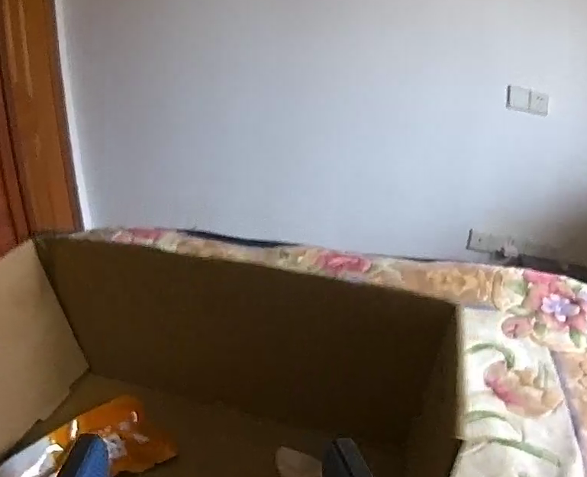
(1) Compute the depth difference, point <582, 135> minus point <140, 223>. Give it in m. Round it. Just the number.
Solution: -0.6
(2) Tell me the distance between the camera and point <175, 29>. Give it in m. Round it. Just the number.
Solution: 1.8
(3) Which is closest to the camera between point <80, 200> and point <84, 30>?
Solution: point <84, 30>
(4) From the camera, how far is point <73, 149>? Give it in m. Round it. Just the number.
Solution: 2.0
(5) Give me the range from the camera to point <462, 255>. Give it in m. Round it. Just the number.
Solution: 1.9
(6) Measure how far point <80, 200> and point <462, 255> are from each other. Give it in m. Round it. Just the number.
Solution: 1.8
